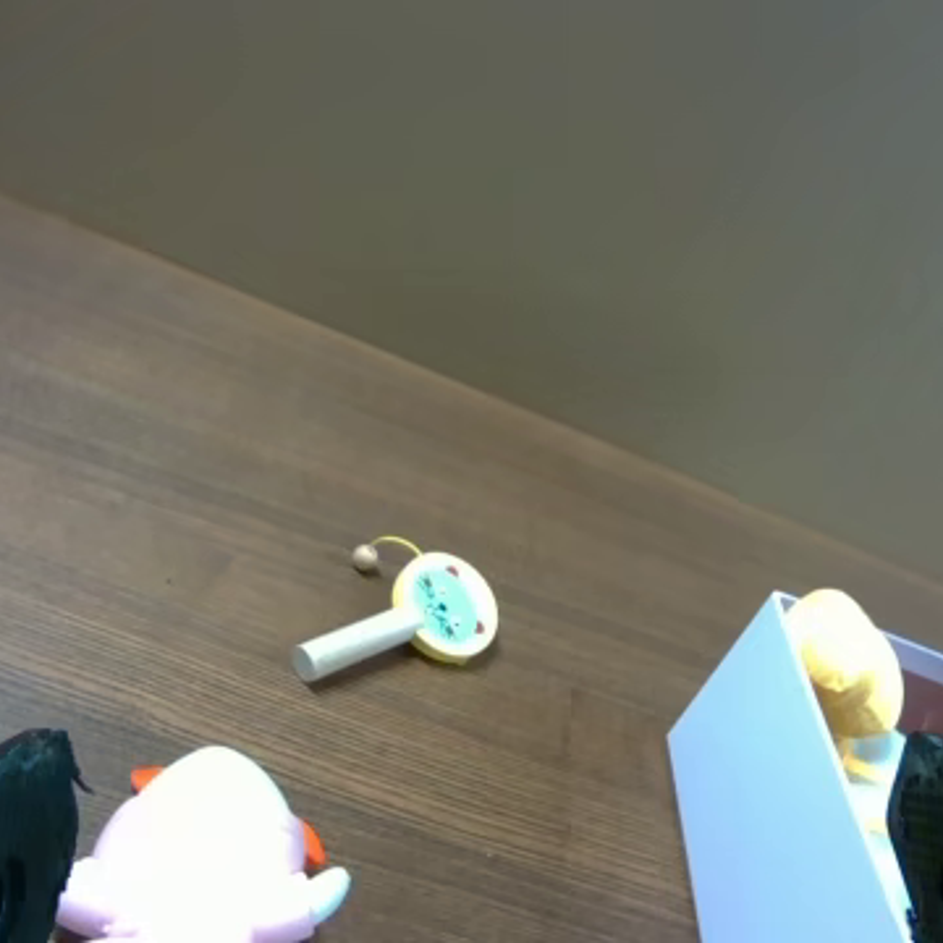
### What is the depth gap between the gripper fingertips and the pink toy at [187, 878], along the approach direction only?
About 71 mm

### What is the up/down distance the TCP must travel in the tool frame to align with the pink toy at [187, 878]?
Down by 107 mm

### In this picture, the pink toy at [187, 878] is left of the gripper or right?
Left

